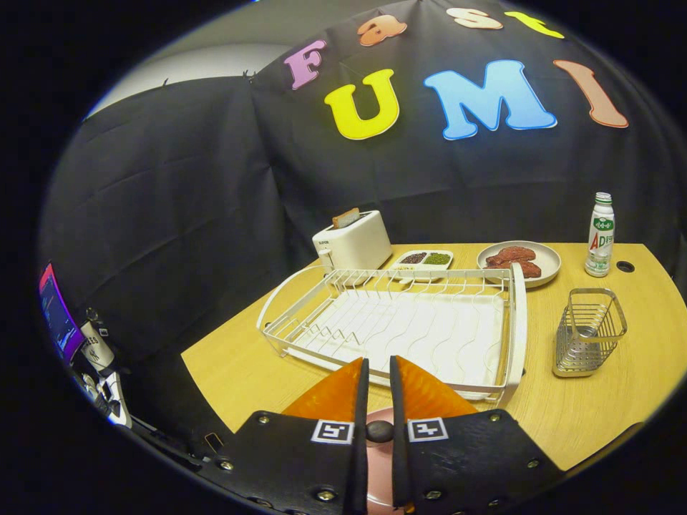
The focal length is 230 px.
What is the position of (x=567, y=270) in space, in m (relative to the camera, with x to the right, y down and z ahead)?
(0.481, 0.025, 0.336)

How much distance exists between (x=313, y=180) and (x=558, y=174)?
0.87m

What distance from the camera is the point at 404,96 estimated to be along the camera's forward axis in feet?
1.83

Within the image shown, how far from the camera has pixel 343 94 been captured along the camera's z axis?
2.177 ft

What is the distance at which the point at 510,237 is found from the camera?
1.807 ft

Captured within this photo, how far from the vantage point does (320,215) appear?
97.7cm

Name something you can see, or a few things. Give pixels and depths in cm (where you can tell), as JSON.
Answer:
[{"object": "white dish rack", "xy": [402, 328], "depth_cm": 36.6}, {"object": "wooden worktop", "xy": [644, 315]}, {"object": "wire basket", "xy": [587, 333]}]

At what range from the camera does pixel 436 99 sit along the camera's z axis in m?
0.50

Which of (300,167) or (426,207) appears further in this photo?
(300,167)

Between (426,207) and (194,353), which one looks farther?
(426,207)

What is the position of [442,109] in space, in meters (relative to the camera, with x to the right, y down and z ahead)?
(0.265, -0.507, 0.512)

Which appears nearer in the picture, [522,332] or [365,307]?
[522,332]

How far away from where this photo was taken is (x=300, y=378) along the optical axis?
32.2cm

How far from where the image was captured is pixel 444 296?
0.41 metres

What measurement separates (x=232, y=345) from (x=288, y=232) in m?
0.69

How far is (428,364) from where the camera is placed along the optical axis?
0.27 metres

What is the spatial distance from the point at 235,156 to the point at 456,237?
36.86 inches

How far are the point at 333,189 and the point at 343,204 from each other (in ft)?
0.26
